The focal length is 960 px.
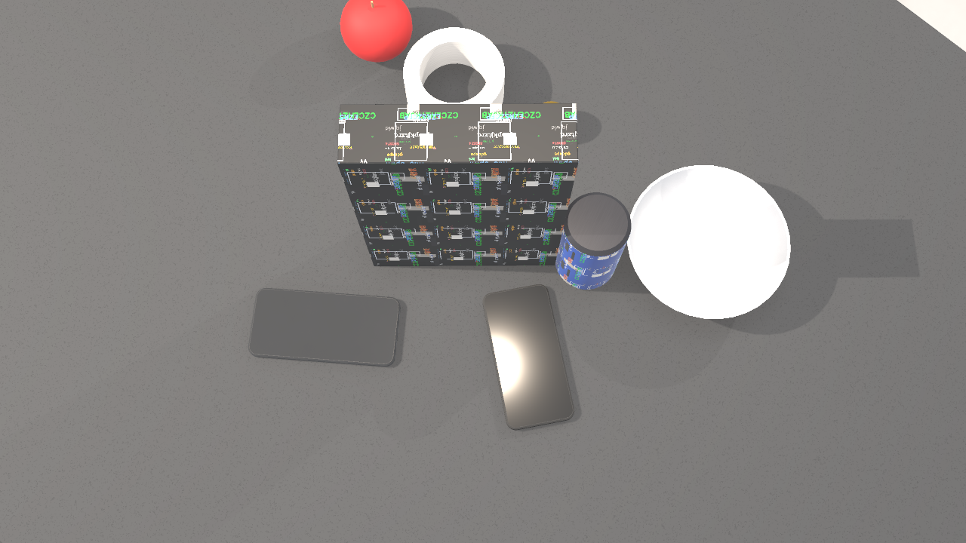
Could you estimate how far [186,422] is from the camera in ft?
3.250

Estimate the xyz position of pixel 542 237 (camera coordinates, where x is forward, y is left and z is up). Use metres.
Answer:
(0.955, -0.059, 0.033)

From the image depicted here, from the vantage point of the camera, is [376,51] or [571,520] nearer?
[571,520]

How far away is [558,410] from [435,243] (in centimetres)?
21.2

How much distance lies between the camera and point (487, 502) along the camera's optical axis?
966mm

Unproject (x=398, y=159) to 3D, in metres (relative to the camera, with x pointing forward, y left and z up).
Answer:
(0.780, 0.068, 0.091)

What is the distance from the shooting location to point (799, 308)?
1027 millimetres

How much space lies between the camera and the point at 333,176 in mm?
1073

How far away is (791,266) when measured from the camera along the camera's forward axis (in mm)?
1041

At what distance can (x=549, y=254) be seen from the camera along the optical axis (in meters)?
1.005

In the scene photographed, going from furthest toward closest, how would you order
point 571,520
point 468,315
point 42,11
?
point 42,11 → point 468,315 → point 571,520

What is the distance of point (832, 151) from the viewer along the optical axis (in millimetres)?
1081

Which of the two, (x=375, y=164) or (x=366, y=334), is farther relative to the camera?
(x=366, y=334)

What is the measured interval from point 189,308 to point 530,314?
365 millimetres

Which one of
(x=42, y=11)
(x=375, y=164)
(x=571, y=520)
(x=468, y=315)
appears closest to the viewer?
(x=375, y=164)

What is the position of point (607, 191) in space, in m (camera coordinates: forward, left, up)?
(1.067, -0.139, 0.089)

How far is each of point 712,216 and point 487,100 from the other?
277mm

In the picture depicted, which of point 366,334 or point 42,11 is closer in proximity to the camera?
point 366,334

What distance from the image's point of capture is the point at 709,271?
40.75 inches

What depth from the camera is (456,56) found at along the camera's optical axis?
1.099m

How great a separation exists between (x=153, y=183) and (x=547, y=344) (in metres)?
0.473

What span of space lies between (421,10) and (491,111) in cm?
39.4

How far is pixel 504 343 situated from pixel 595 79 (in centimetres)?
33.2
